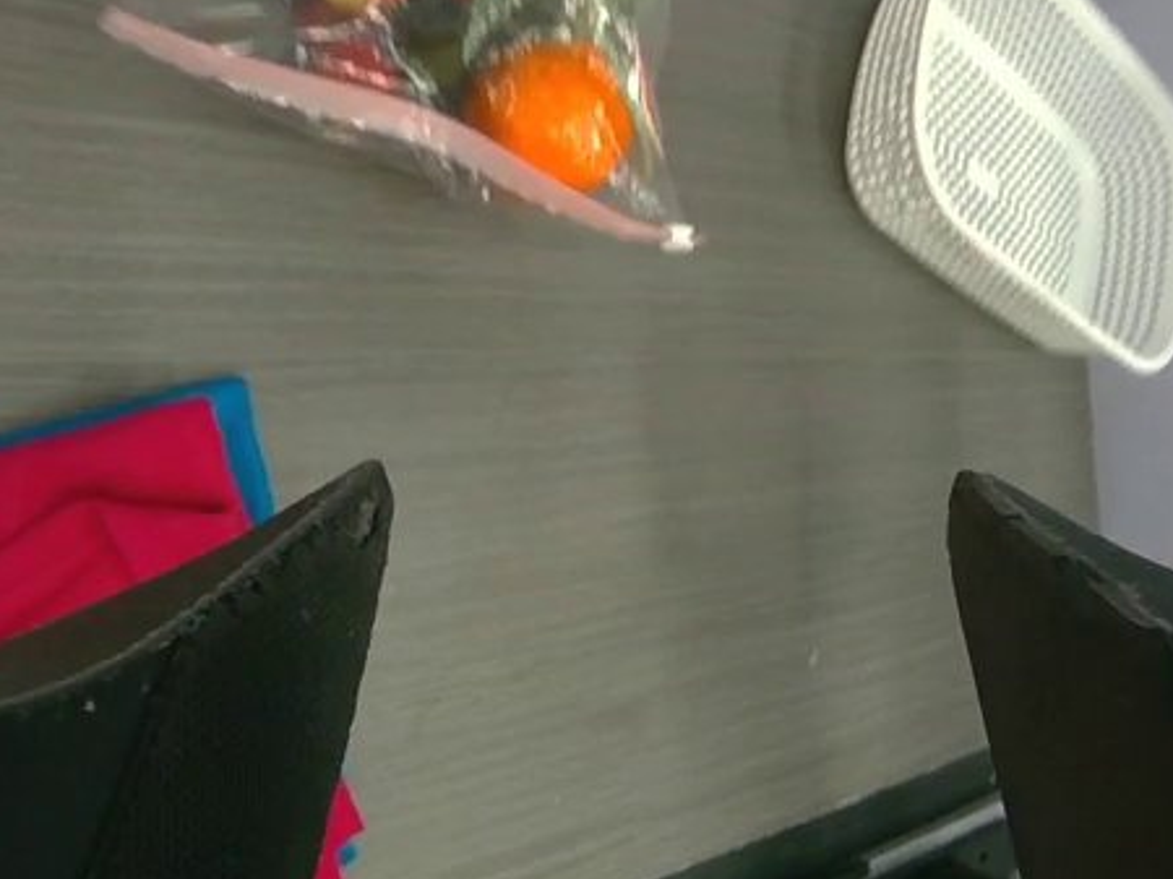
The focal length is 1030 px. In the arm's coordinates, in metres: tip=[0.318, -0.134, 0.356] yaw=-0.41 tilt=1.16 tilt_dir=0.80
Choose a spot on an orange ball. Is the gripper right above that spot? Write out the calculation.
Orange ball: at (553, 105)
Going straight down, the gripper lands at: (174, 497)
Gap right in the picture ≈ 0.123 m
Gap up in the picture ≈ 0.167 m
Picture right, in the arm's axes = (cos(yaw), sin(yaw)) = (cos(-0.41), sin(-0.41)) = (0.917, -0.399)
Picture up, in the arm's axes = (-sin(yaw), cos(yaw)) = (0.399, 0.917)
Move = gap right × picture right + gap up × picture up = 0.123 × (0.917, -0.399) + 0.167 × (0.399, 0.917) = (0.179, 0.104) m
New position = tip + move = (0.318, -0.134) + (0.179, 0.104) = (0.497, -0.030) m
Length of the move = √(0.179² + 0.104²) = 0.207 m
Lined up (within 0.02 m)? 0.207 ≥ 0.02, so no
